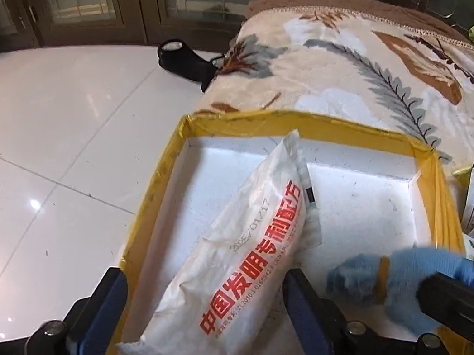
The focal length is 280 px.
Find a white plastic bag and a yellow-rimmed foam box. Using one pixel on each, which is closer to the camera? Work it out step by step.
White plastic bag: at (207, 320), depth ≈ 9.7 cm
Yellow-rimmed foam box: at (380, 188), depth ≈ 17.8 cm
Depths: 9.7 < 17.8
Closer: white plastic bag
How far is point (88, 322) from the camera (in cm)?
7.8
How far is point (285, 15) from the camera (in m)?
0.347
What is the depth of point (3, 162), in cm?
82.3
